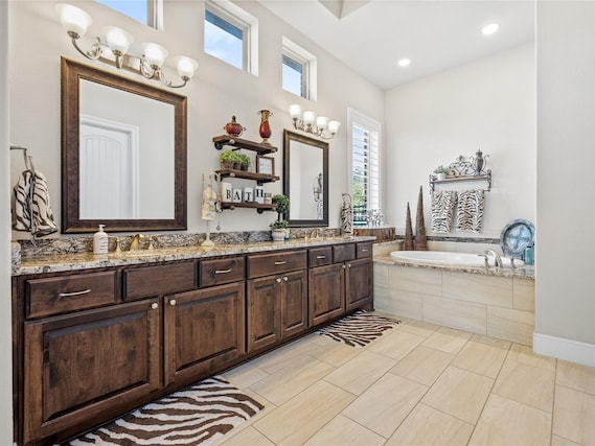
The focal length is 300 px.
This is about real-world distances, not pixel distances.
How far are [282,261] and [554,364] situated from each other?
7.11 feet

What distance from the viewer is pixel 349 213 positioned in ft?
12.5

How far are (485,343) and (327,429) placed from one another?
1798 millimetres

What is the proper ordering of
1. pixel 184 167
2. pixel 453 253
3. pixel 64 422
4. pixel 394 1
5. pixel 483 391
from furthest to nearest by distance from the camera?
pixel 453 253 > pixel 394 1 > pixel 184 167 > pixel 483 391 > pixel 64 422

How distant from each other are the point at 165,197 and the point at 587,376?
322 cm

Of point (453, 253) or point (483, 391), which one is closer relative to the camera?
point (483, 391)

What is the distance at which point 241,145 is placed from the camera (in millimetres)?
2657

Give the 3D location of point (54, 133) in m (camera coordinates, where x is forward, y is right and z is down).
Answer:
(1.84, -1.43, -0.53)

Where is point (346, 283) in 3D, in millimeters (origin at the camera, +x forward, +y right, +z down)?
(3048, 504, 616)

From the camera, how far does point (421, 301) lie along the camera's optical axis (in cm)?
313

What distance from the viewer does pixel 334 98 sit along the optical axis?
3.80 meters

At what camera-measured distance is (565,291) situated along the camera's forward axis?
2248mm

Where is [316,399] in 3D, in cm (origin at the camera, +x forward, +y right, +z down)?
(179, 11, 105)

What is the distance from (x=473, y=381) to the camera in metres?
1.93

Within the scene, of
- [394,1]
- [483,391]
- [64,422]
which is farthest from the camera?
[394,1]

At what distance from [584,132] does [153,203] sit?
322 cm

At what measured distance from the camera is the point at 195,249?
2142 mm

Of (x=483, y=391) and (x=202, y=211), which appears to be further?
(x=202, y=211)

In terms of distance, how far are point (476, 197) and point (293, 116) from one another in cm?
252

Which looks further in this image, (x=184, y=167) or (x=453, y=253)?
(x=453, y=253)

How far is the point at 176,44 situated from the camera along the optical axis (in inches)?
92.6

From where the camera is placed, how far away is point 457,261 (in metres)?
3.86

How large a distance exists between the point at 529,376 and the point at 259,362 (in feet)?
6.16
